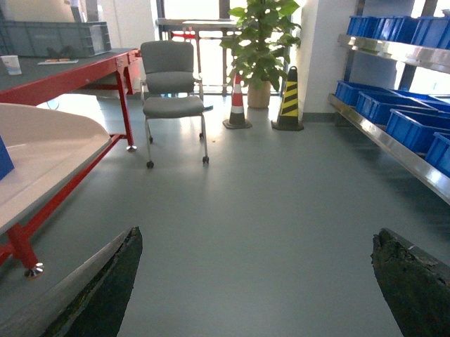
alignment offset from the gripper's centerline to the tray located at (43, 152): left: 22.2cm; down: 6.6cm
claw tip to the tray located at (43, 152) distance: 31.0cm
